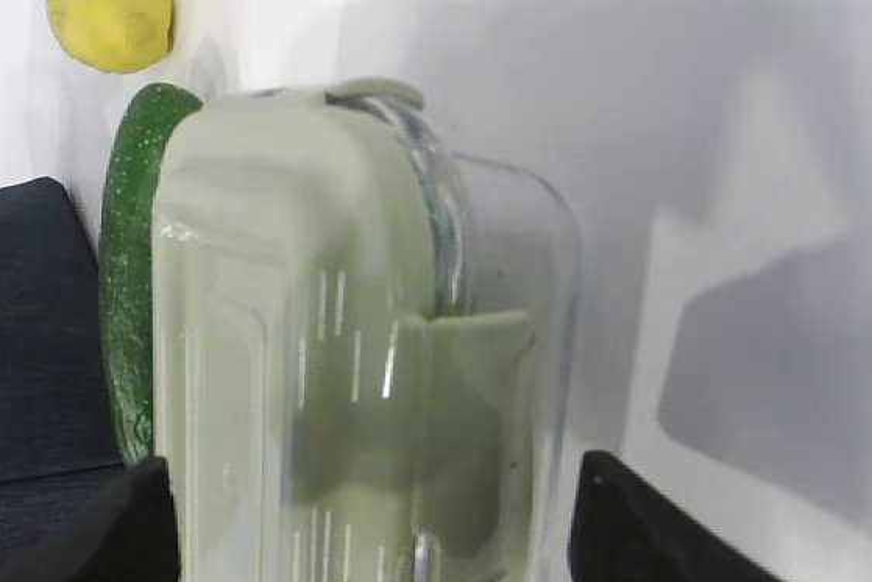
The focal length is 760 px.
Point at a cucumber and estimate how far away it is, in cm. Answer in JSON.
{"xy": [163, 105], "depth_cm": 27.4}
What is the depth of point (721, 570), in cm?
8.5
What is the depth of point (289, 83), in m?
0.251
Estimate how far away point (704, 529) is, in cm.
9.4
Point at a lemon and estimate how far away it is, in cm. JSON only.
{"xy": [114, 35], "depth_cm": 30.4}
